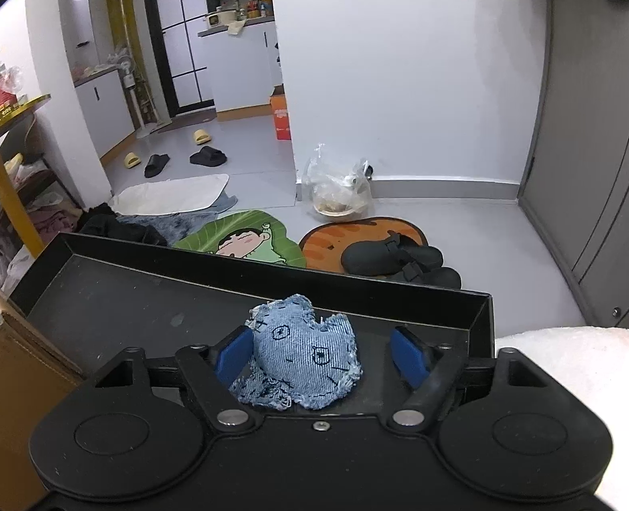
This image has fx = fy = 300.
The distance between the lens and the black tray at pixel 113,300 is 21.6 centimeters.
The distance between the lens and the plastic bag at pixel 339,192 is 96.1 centimeters.
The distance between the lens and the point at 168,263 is 21.3 centimeters.
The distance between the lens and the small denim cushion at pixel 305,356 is 13.0 centimeters.
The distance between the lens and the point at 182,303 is 20.4 centimeters.
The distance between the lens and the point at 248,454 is 4.6 centimeters.
